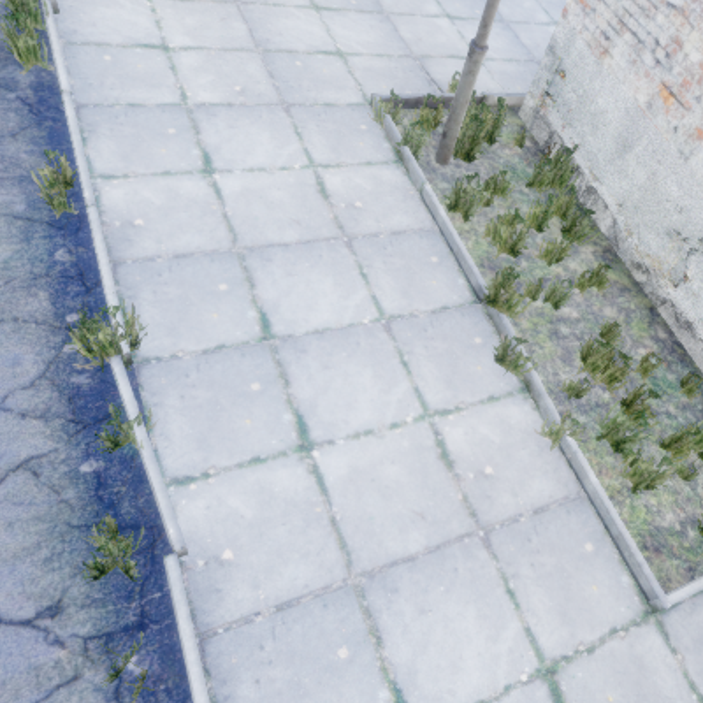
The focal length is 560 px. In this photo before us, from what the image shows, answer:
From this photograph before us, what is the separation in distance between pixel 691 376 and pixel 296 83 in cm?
532

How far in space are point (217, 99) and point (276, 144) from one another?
0.85 meters

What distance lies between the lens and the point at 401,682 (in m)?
3.32

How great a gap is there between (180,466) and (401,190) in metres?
3.64

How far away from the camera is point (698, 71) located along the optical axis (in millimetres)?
4879

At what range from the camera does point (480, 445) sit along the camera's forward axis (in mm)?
4384

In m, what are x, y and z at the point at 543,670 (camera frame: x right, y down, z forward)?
(1.28, 2.13, 3.45)

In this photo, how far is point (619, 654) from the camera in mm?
3564

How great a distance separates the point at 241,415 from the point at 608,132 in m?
4.86

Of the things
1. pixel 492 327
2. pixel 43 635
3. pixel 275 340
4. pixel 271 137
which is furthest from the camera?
pixel 271 137

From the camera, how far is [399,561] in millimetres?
3760

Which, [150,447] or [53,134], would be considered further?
[53,134]

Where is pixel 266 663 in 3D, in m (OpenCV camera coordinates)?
(-0.50, 1.87, 3.31)

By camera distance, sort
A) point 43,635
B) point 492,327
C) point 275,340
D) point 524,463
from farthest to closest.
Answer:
point 492,327, point 275,340, point 524,463, point 43,635

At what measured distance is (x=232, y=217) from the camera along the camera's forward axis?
540 cm

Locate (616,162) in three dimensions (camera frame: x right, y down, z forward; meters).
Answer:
(2.87, -2.02, 5.92)

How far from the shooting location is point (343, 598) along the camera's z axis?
11.7 ft

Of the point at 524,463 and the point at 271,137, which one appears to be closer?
the point at 524,463

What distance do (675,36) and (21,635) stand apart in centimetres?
678

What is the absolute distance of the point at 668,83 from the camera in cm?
518

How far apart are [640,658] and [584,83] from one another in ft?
18.9

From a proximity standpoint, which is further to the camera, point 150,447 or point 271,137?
point 271,137

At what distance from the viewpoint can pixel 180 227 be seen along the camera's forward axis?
522cm
